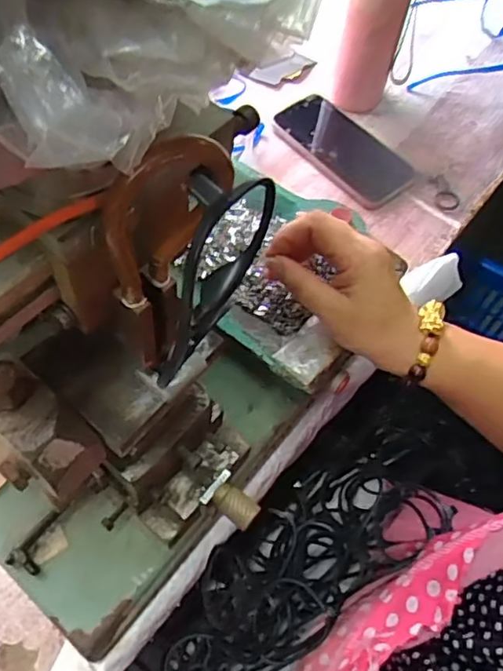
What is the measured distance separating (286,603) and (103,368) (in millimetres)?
317

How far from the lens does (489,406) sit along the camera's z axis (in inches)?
16.81

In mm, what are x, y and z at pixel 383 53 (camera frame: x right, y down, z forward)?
(144, -309, 637)

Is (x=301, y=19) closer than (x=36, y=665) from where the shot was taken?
Yes

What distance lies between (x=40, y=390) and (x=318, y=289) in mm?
213

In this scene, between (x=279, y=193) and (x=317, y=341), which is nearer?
(x=317, y=341)

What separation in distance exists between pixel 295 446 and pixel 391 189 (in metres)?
0.300

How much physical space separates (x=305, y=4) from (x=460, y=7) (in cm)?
74.9

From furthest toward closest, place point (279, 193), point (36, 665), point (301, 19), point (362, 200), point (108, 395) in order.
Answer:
point (362, 200), point (279, 193), point (36, 665), point (108, 395), point (301, 19)

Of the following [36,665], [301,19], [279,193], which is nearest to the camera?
[301,19]

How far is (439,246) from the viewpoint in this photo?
590 millimetres

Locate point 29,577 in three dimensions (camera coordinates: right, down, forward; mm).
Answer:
(-139, 151, 373)

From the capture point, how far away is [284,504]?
23.96 inches

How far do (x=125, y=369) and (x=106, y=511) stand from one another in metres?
0.143

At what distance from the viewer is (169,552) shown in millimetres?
389

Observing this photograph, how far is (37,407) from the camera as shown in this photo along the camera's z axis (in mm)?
272

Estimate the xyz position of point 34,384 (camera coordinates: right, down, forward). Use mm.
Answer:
(-104, 23, 279)

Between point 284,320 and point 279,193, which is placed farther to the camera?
point 279,193

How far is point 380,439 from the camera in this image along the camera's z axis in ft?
2.190

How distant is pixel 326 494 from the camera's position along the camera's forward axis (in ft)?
2.006

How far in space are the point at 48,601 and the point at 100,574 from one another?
34 mm

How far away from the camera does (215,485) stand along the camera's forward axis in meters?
0.374

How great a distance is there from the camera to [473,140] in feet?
2.194
